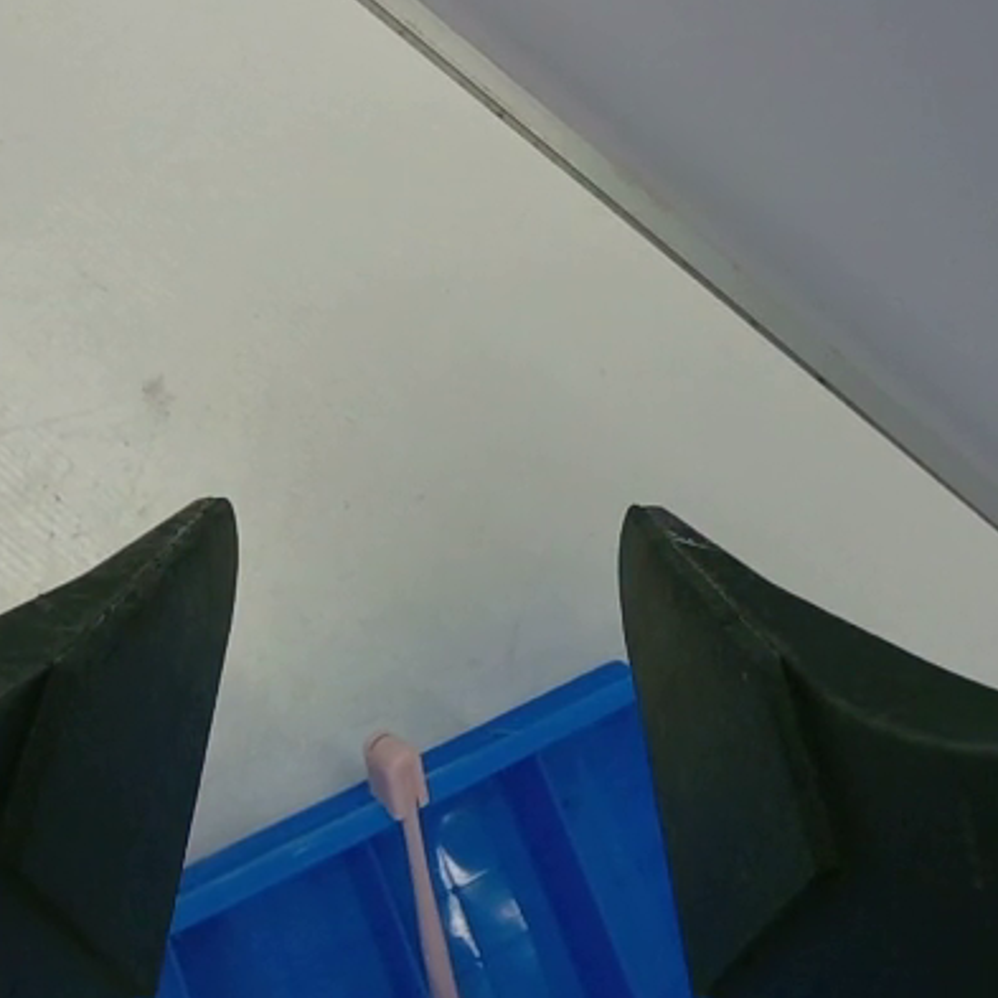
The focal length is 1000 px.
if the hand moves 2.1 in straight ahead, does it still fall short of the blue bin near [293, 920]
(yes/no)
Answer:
no
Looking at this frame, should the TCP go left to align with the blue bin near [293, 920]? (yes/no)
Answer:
yes
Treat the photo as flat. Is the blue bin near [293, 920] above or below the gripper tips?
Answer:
below
